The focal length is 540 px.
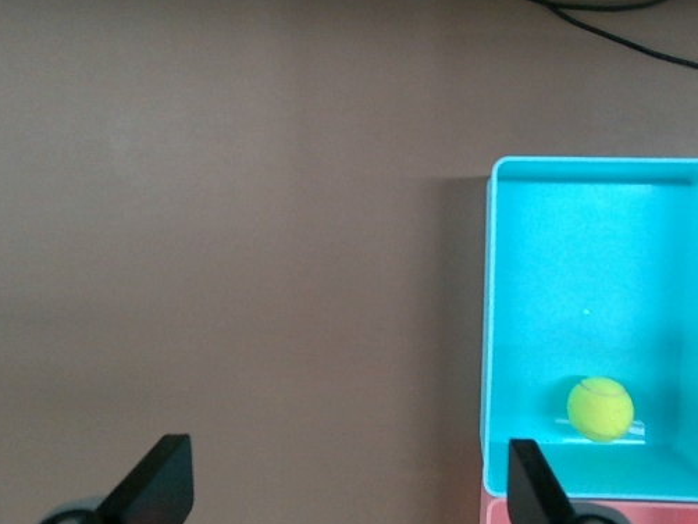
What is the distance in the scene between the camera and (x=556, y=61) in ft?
1.822

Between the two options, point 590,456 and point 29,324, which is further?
point 29,324

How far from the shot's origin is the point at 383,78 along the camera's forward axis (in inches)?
22.74

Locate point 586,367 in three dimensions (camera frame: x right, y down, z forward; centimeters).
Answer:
(26.2, 11.7, 57.7)

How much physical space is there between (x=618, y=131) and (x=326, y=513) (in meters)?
0.536

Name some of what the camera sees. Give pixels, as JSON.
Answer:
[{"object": "blue bin", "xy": [492, 310]}]

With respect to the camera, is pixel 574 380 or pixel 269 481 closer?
pixel 574 380

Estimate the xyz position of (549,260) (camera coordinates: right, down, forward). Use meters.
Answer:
(0.219, -0.002, 0.572)

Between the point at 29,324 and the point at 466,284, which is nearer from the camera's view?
the point at 466,284

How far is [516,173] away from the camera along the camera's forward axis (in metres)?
0.534

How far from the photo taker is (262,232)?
1.985 feet

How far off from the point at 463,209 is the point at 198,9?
363mm

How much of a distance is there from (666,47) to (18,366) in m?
0.804

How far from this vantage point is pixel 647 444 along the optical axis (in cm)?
57.5

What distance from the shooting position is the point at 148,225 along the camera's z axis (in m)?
0.619

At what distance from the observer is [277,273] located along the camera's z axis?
60.6 cm

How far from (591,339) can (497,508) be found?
0.217 m

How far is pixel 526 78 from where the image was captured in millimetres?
560
